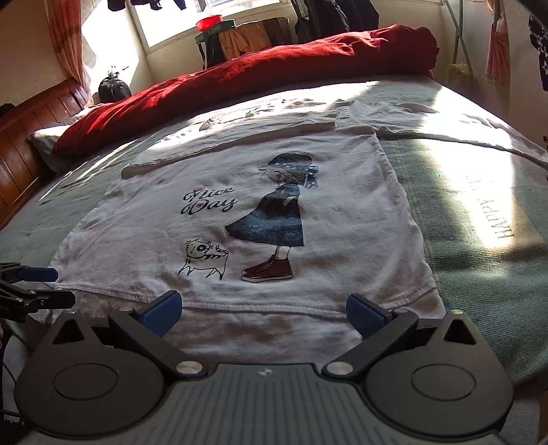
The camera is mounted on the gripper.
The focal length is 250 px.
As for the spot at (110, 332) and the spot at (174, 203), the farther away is the spot at (174, 203).
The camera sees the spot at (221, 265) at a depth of 211 millimetres.
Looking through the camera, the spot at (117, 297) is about 211 millimetres away.
